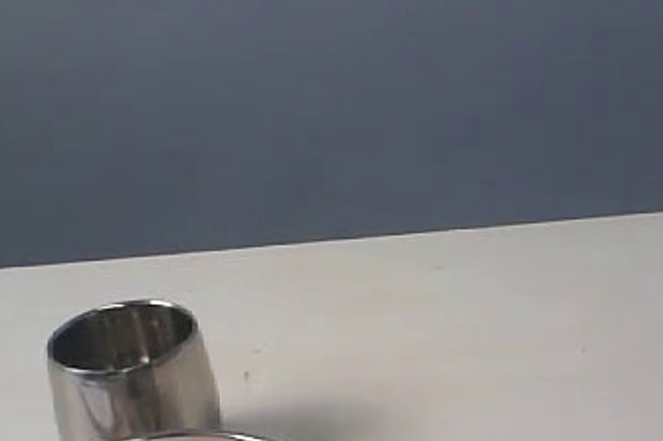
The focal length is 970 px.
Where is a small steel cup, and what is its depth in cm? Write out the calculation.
Position in the image: (145, 386)
Endpoints: (52, 384), (208, 359)
Apparent span = √((208 − 52)² + (384 − 359)²) = 158 px
Physical span ≈ 6.8 cm
Distance from the camera = focal length × physical span / apparent span = 970 × 6.8 / 158 = 41.7 cm
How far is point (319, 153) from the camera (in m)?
0.916
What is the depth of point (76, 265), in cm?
70.1
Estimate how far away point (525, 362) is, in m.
0.536
